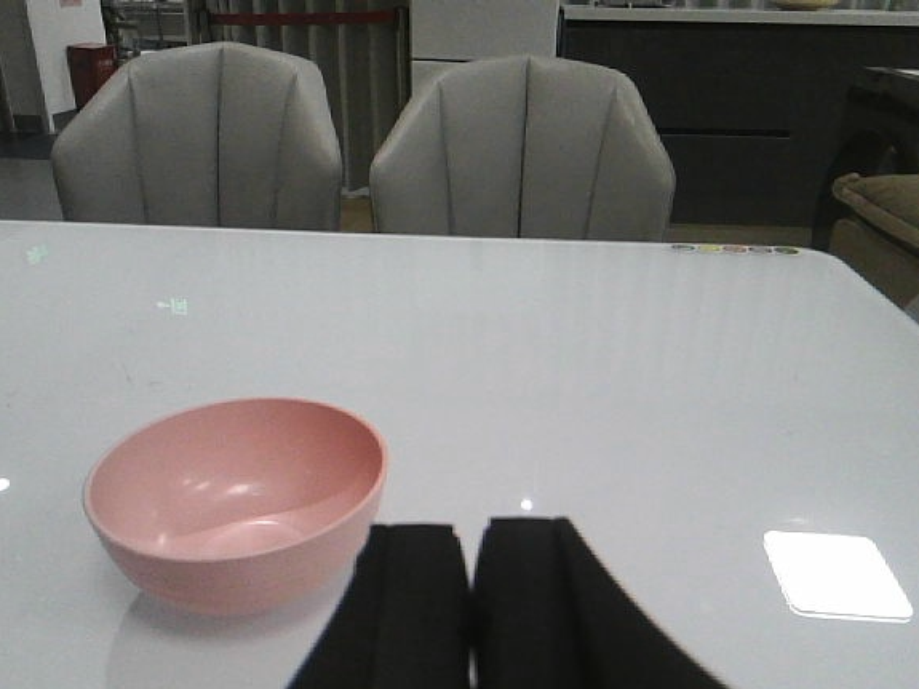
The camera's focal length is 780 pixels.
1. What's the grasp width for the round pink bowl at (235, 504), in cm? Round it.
12 centimetres, roughly.
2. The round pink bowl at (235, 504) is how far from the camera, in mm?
Somewhere near 413 millimetres.
